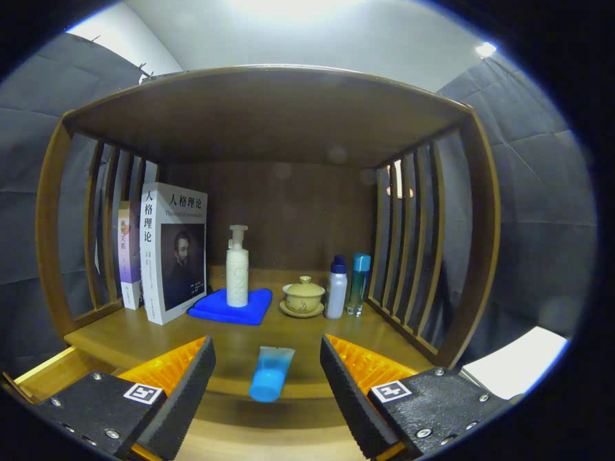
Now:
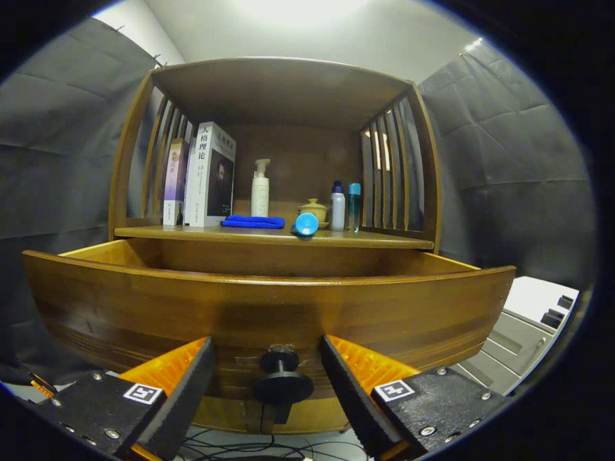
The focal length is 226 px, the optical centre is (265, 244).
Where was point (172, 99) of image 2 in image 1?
[111, 142]
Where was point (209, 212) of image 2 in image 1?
[169, 304]
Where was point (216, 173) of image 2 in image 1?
[174, 253]
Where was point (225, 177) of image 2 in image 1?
[191, 251]
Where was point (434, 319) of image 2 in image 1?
out of view
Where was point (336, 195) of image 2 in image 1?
[336, 277]
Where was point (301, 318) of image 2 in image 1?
out of view
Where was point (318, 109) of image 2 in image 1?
[319, 144]
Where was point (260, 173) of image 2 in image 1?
[237, 244]
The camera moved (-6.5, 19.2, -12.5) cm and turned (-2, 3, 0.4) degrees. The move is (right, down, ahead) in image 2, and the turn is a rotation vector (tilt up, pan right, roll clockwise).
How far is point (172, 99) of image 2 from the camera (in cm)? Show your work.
Match in image 1: (111, 142)
Lens distortion: too large to triangulate
Depth by eye: about 40.9 cm
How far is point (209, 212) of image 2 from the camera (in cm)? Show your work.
Match in image 1: (169, 304)
Lens distortion: too large to triangulate
Depth by eye: about 47.5 cm
